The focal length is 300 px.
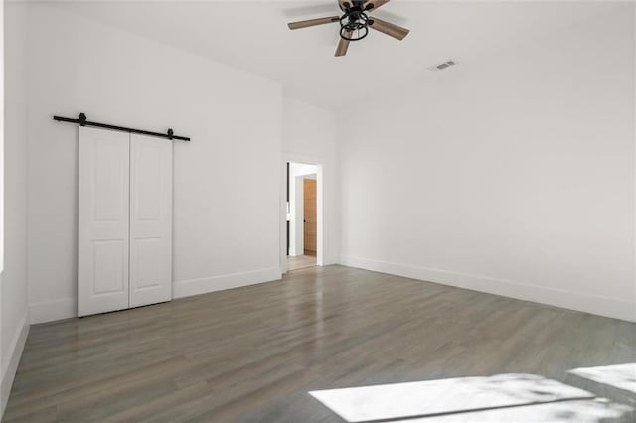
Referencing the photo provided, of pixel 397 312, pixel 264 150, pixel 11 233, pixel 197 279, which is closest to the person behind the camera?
pixel 11 233

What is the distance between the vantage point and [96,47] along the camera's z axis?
3.55 meters

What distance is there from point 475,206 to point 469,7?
2649mm

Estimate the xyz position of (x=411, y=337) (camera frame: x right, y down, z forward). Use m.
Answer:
(0.89, 1.19, 2.88)

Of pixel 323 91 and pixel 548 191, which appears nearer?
pixel 548 191

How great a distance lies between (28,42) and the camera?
3.17m

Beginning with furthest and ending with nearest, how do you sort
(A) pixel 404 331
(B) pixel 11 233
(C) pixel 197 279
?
(C) pixel 197 279 → (A) pixel 404 331 → (B) pixel 11 233

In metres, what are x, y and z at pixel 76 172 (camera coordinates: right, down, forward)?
(-2.72, -0.44, 3.41)

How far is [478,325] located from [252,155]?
12.8 feet

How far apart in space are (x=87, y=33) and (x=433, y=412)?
4938 mm

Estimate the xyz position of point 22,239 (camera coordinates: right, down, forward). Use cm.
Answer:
(-273, 26, 280)

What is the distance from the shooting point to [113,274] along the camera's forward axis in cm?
360

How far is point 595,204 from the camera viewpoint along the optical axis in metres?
3.56

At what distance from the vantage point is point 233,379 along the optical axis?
214 cm

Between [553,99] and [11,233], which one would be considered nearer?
[11,233]

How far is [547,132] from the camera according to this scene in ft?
12.9

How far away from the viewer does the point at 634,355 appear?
2.53 m

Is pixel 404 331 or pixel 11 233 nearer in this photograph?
pixel 11 233

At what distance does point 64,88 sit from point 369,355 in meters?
4.21

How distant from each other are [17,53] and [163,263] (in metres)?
2.53

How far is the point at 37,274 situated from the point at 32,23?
8.68 feet

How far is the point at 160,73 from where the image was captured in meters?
4.04

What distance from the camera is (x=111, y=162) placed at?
359 cm
